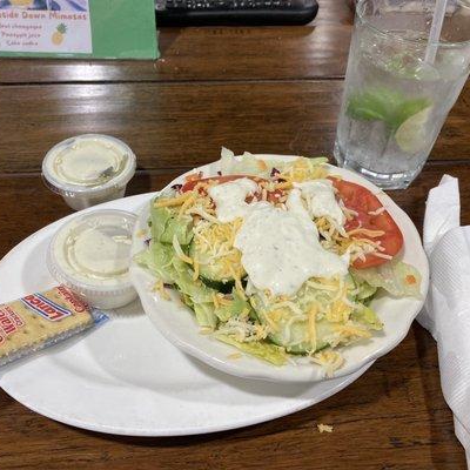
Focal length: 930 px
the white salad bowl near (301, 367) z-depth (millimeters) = 542
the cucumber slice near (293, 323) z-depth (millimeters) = 554
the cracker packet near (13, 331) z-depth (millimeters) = 580
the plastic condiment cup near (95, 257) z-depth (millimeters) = 632
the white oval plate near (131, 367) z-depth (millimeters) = 592
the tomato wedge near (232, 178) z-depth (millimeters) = 626
